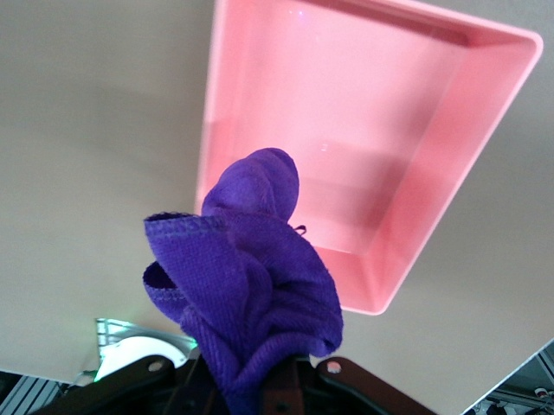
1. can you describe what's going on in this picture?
a dark gripper is holding a bunched-up purple cloth above a pale surface. an empty pink plastic tray sits behind it, and there's a shiny, greenish-lit object near the lower left.
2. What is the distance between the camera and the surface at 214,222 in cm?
approx. 9.5 centimeters
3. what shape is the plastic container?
rectangular with rounded corners
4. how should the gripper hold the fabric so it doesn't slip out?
pinch it firmly between the jaws
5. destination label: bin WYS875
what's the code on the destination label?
WYS875
